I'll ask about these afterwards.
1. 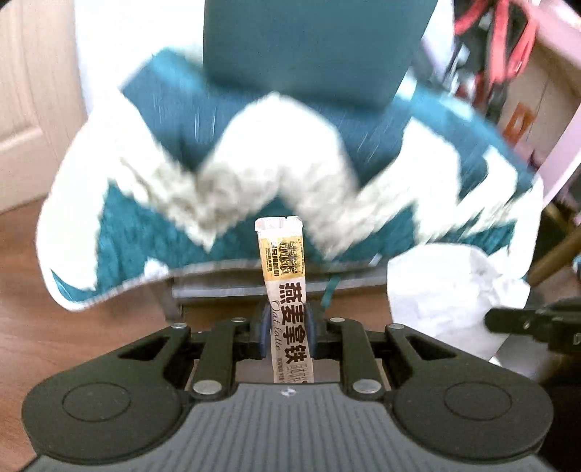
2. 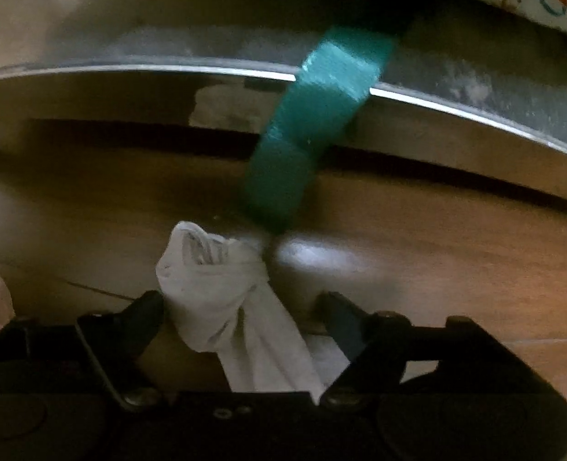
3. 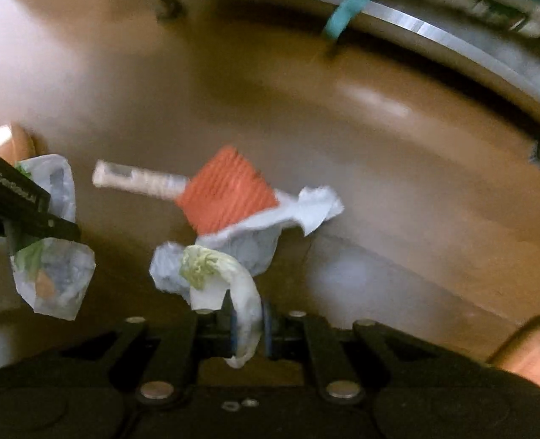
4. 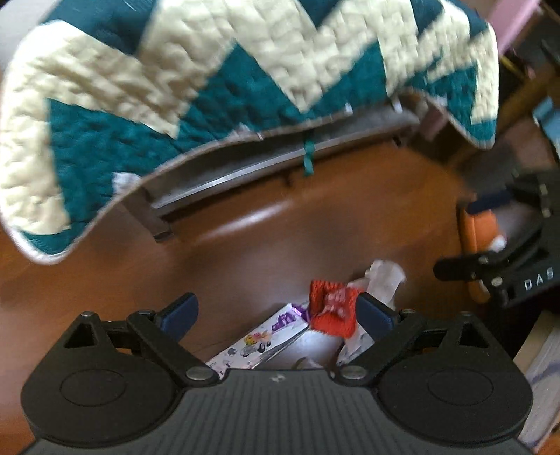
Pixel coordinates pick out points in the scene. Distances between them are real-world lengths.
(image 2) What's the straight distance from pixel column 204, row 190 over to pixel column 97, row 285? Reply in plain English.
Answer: Straight-line distance, pixel column 204, row 190 to pixel column 97, row 285: 79 mm.
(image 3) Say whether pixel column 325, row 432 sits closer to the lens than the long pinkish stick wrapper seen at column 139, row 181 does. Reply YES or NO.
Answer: YES
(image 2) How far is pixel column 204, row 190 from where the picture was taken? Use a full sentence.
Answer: Looking through the camera, pixel column 204, row 190 is about 175 mm away.
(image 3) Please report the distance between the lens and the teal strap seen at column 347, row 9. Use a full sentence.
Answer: The camera depth at the teal strap seen at column 347, row 9 is 239 mm.
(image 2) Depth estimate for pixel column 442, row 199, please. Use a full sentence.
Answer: Seen from the camera, pixel column 442, row 199 lies at a depth of 181 mm.
